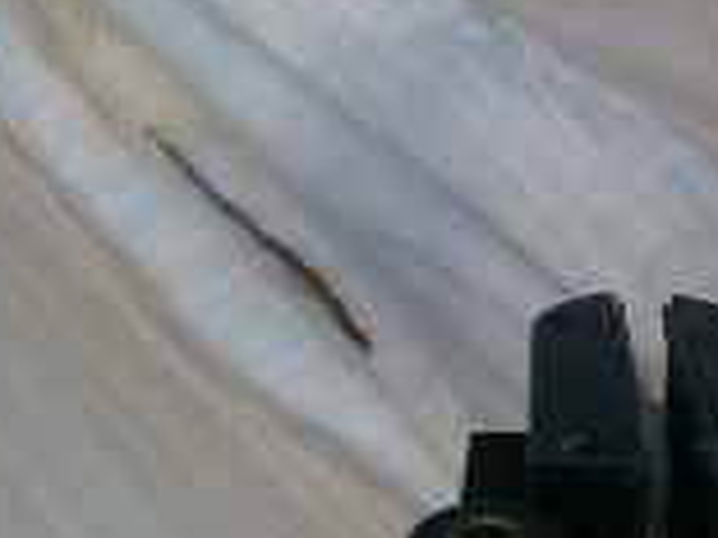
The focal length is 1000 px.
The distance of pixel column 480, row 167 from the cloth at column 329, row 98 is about 0.03 m.
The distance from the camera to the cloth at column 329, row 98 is 0.17 m.
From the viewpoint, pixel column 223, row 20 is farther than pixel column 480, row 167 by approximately 0.03 m.
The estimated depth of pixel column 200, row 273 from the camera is 0.17 m.
